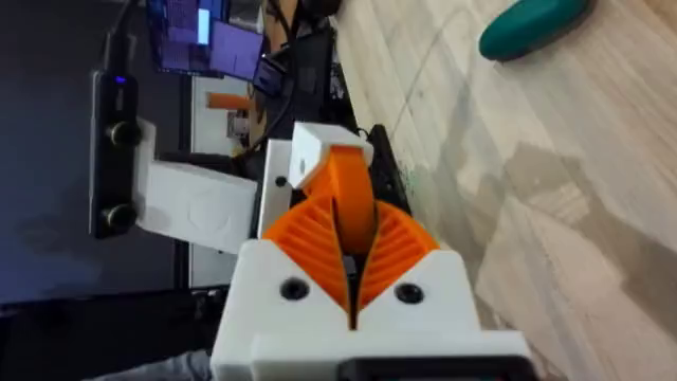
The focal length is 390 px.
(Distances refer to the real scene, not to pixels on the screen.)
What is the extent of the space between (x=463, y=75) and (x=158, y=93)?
209.6 cm

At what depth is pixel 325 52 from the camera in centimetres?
68.9

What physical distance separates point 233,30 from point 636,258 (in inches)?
65.40

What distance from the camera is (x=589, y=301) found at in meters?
0.250

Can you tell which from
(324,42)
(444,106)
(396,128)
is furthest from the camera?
(324,42)

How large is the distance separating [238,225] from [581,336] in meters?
0.247

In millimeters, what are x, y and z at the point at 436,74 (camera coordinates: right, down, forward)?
(98, -116, 407)

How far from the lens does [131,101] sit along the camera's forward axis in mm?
283

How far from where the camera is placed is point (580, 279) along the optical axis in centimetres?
25.6

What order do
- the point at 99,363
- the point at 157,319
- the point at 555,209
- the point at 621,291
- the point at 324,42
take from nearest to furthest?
the point at 621,291, the point at 555,209, the point at 324,42, the point at 99,363, the point at 157,319

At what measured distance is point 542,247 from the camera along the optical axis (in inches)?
11.18

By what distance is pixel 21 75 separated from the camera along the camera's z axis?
6.120 feet

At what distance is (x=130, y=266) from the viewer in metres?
1.978

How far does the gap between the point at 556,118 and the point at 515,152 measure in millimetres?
43

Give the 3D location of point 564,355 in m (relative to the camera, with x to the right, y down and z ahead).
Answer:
(0.153, 0.118, 0.267)

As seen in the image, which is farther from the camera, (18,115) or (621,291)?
(18,115)

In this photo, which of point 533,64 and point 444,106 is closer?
point 533,64

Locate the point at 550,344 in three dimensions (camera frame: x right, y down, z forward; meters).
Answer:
(0.149, 0.114, 0.277)

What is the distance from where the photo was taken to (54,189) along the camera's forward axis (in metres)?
1.851

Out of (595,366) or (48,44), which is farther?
(48,44)

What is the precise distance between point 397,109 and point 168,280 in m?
1.941

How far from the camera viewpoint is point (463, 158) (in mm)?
365

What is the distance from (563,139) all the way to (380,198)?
0.220 meters
